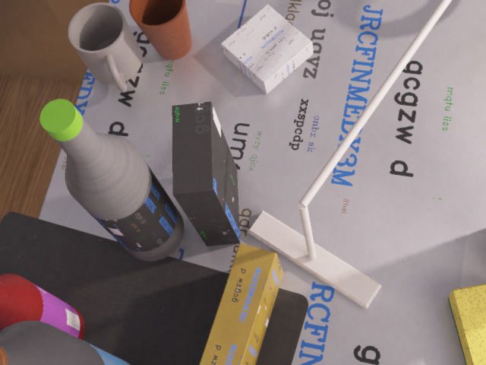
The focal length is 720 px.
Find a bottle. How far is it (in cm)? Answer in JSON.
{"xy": [115, 185], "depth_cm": 66.3}
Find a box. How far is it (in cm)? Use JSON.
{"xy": [205, 174], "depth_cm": 68.9}
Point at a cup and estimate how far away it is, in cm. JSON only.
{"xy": [168, 34], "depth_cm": 88.1}
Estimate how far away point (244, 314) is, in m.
0.73
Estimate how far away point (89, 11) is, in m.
0.91
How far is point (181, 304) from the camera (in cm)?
82.4
